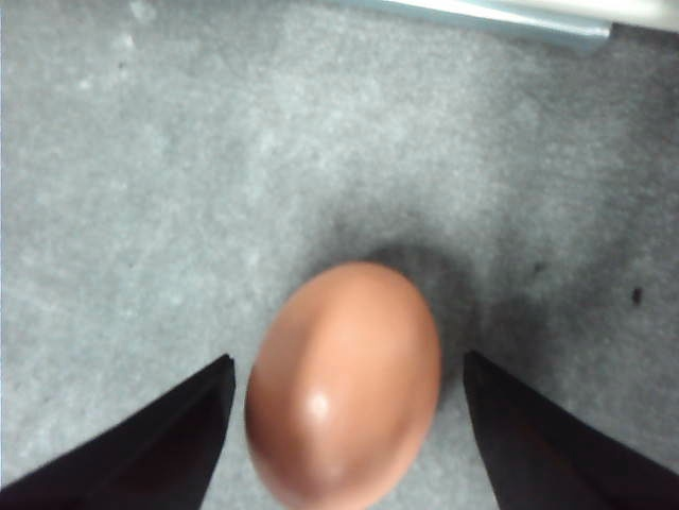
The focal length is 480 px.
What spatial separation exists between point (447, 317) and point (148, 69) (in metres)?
0.122

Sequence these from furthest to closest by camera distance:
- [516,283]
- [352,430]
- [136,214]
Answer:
[136,214] > [516,283] > [352,430]

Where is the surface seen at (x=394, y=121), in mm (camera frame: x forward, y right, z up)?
(137, 13, 38)

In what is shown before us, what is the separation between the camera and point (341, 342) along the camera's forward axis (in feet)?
0.332

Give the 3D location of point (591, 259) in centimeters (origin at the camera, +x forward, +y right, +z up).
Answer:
(12.3, 6.2, -0.2)

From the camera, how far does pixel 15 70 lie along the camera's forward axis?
167 millimetres

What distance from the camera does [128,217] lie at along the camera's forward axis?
0.153m

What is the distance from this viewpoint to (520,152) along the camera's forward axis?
129 millimetres

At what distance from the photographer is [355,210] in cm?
13.8

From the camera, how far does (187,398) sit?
9.8 centimetres

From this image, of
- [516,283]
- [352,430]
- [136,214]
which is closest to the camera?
[352,430]

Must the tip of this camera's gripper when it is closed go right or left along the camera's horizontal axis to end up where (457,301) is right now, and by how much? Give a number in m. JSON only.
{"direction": "right", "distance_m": 0.029}

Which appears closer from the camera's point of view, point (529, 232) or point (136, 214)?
point (529, 232)

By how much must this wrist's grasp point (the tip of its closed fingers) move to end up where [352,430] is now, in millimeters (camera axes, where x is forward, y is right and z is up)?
(-28, 0, -6)

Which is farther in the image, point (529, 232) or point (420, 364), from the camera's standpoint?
point (529, 232)

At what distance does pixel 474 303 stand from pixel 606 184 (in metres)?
0.045

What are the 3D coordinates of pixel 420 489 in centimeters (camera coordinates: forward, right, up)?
(12.9, 1.9, -6.3)

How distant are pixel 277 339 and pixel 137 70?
107 millimetres

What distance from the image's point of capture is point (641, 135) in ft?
0.403

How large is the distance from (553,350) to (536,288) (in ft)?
0.053

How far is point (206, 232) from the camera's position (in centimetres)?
14.7

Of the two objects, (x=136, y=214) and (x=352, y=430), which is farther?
(x=136, y=214)

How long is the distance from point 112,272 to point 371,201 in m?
0.086

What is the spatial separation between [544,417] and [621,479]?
0.019 meters

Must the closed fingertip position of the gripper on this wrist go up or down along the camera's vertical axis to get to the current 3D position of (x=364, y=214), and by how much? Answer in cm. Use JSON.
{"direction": "up", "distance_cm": 4.1}

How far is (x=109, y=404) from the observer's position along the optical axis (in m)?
0.150

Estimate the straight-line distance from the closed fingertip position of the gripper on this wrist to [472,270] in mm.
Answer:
42
